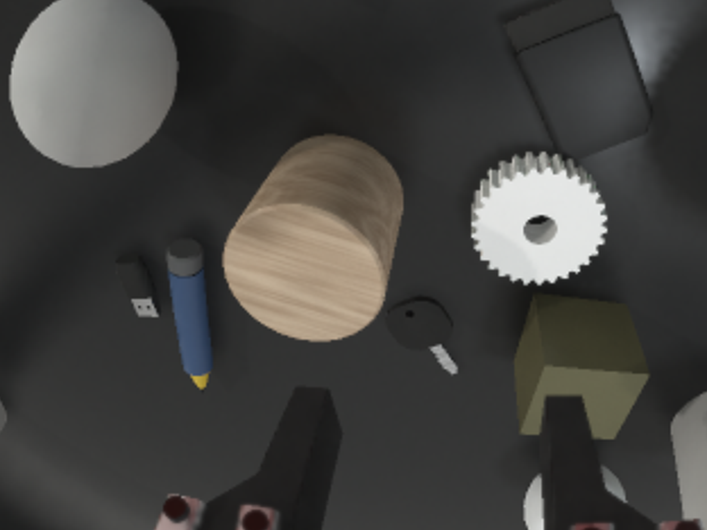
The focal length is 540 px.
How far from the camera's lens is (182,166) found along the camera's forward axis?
202mm

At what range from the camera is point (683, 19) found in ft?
0.438

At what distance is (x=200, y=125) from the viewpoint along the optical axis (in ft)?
0.625

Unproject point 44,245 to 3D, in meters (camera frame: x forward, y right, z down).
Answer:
(0.243, -0.158, -0.010)

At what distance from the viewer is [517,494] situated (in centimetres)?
29.9

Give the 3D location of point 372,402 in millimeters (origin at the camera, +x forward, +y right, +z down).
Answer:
(263, 8, 68)

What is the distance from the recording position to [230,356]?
0.261 m

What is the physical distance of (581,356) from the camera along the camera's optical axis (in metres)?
0.177

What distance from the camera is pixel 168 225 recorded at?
22.0 cm

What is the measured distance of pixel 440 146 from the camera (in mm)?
178

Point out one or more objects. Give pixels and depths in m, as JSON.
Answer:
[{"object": "cylinder", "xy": [318, 241], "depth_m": 0.149}, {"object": "ball", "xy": [94, 78], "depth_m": 0.131}, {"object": "gear", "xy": [526, 200], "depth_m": 0.169}, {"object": "cube", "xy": [578, 361], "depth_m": 0.176}, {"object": "key", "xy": [422, 327], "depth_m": 0.223}, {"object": "plug", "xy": [581, 73], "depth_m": 0.146}]
